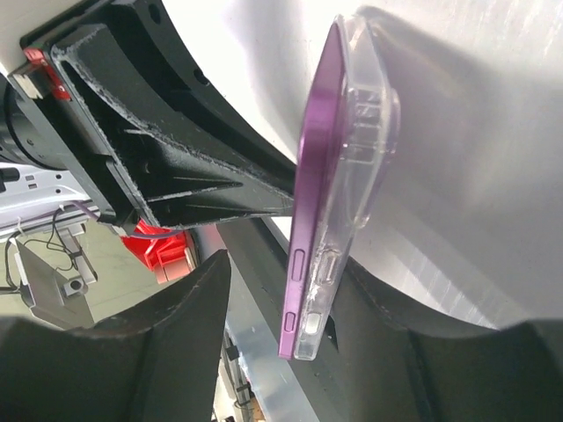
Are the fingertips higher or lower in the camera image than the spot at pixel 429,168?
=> Lower
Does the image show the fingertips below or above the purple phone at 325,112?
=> Below
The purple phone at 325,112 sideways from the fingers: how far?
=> Right by 1.3 cm
